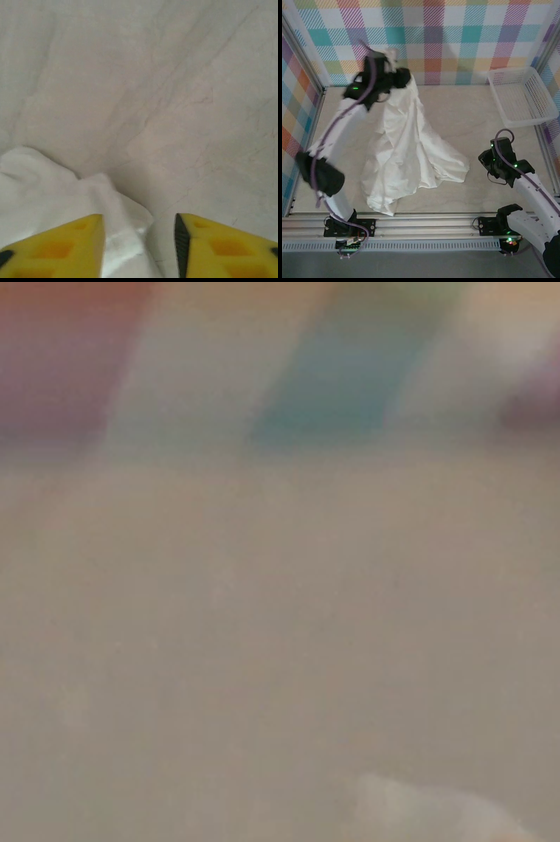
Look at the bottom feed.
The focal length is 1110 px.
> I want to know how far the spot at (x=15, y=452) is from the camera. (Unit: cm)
approximately 55.5 cm
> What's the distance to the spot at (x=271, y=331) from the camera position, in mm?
approximately 545 mm
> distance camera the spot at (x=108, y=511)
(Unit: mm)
approximately 544 mm
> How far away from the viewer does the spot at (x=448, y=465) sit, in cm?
approximately 64.6 cm
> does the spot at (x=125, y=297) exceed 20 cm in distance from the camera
yes
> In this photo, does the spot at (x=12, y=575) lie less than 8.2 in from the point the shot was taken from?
no
